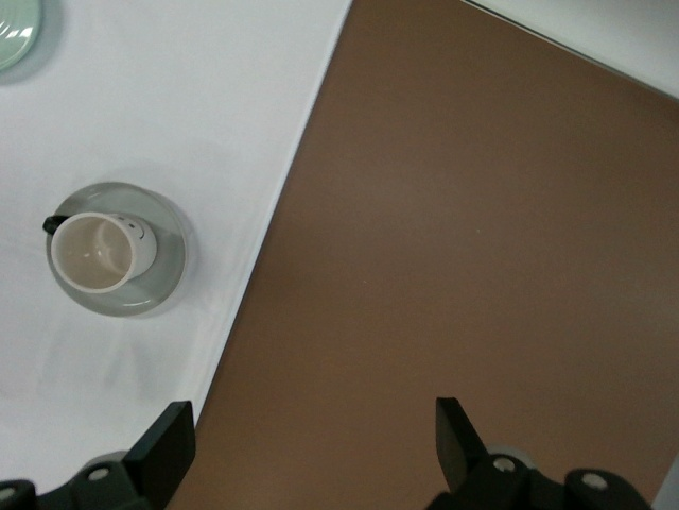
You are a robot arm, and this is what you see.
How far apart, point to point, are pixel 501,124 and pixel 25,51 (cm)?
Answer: 62.7 cm.
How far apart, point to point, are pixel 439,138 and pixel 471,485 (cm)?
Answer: 52.8 cm.
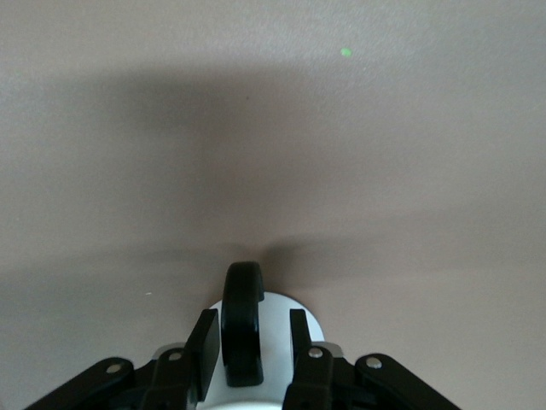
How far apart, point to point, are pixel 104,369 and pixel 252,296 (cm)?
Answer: 6.0 cm.
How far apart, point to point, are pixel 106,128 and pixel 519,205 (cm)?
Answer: 22.9 cm.
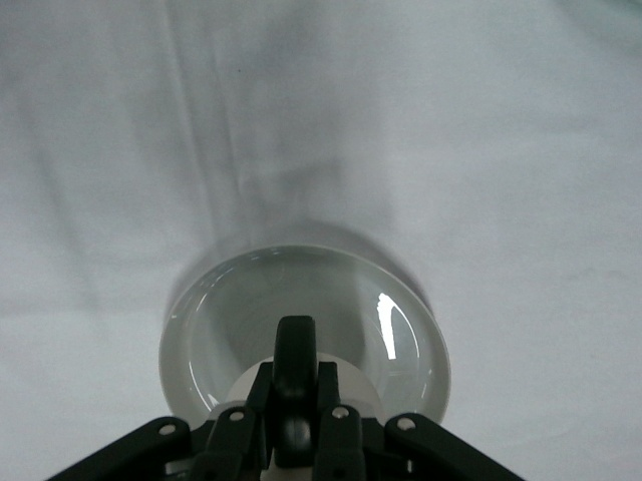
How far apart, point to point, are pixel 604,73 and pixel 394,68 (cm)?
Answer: 10.5 cm.
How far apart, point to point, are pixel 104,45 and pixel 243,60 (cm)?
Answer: 7.8 cm.
